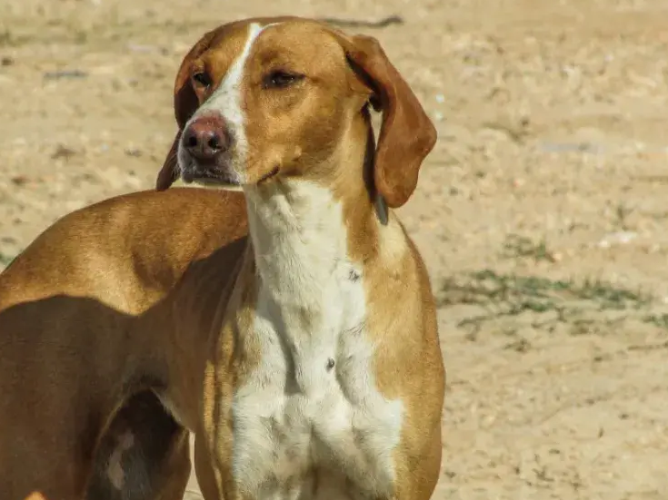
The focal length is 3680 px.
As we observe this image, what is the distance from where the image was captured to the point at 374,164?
9.11 metres

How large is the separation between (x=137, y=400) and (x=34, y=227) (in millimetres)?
8058

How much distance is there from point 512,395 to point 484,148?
667cm

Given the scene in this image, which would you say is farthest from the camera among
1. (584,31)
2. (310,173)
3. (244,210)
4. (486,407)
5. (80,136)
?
(584,31)

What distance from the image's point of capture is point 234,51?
9.06 m

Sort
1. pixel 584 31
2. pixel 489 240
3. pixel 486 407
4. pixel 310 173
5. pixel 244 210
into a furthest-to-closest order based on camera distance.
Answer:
pixel 584 31 > pixel 489 240 > pixel 486 407 > pixel 244 210 > pixel 310 173

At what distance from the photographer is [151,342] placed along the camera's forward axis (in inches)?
405

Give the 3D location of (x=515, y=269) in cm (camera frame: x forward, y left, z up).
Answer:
(1715, -85, -9)

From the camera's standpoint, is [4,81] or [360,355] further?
[4,81]

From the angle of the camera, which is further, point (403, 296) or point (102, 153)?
point (102, 153)

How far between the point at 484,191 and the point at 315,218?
34.0ft

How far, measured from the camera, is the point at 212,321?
9.72 meters

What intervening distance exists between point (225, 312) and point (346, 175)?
2.09 feet

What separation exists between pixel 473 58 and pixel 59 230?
527 inches

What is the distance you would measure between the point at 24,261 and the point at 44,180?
9186 millimetres

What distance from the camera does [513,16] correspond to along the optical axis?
26220mm

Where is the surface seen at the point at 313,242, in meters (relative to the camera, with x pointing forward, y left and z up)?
(9.15, 0.05, 0.02)

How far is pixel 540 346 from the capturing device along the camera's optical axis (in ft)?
49.4

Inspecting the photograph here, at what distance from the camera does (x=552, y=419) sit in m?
13.7

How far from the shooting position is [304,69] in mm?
8946

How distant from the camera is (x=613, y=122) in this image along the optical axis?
21.6 meters

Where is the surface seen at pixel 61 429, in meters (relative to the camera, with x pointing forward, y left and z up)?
(10.11, 0.75, -0.50)

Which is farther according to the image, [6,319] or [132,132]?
[132,132]
